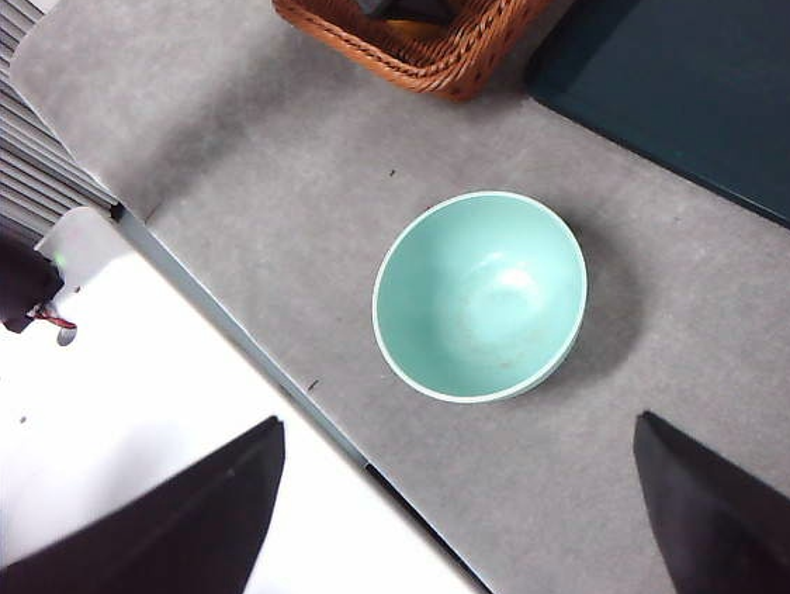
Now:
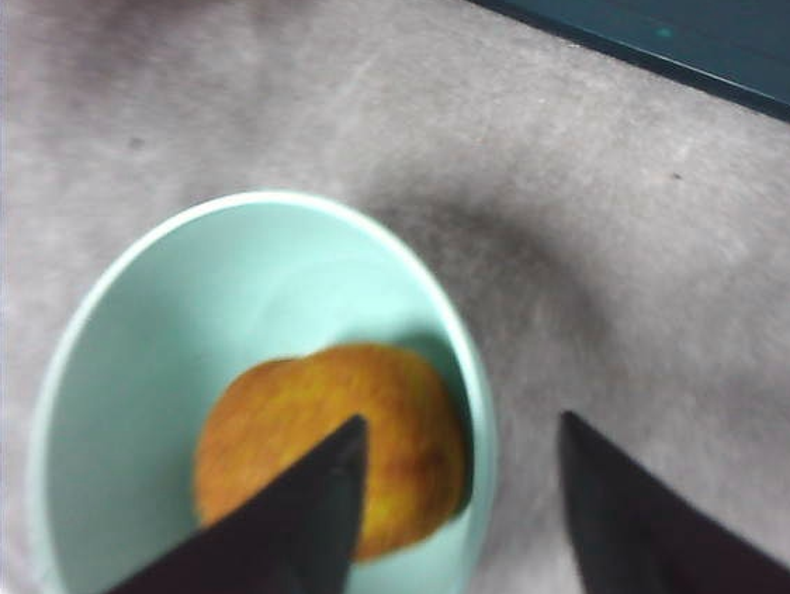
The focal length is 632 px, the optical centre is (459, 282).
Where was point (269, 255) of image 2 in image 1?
[478, 227]
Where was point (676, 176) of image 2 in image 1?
[677, 219]
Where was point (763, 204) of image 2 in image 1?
[715, 234]
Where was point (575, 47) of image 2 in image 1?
[636, 155]
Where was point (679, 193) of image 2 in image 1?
[677, 226]
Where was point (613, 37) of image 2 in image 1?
[654, 153]
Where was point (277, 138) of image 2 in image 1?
[475, 179]
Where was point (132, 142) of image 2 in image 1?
[391, 172]
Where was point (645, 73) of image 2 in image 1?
[668, 171]
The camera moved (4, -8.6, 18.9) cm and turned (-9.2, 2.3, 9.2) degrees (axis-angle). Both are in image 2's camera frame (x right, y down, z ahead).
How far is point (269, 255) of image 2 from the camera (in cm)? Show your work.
Match in image 1: (478, 227)
Lens distortion: small
With the camera's turn undone = (478, 227) rotated by (9.2, -2.3, -9.2) degrees = (435, 122)
Shift in x = 435 - 269 = 166 px
Pixels from centre = 435 - 459 = -24 px
Depth = (focal length * move right - pixels from centre * move ahead) / shift = (632 * 4 - (-24) * 18.9) / 166 = (2528 - (-453.6)) / 166 = 2981.6 / 166 = 18.0 cm
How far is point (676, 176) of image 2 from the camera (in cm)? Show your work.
Match in image 1: (677, 219)
Lens distortion: small
With the camera's turn undone = (677, 219) rotated by (9.2, -2.3, -9.2) degrees = (635, 83)
Shift in y = 83 - 176 = -93 px
Pixels from centre = 83 - 282 = -199 px
Depth = (focal length * move down - pixels from centre * move ahead) / shift = (632 * (-8.6) - (-199) * 18.9) / (-93) = (-5435.2 - (-3761.1)) / (-93) = -1674.1 / (-93) = 18.0 cm
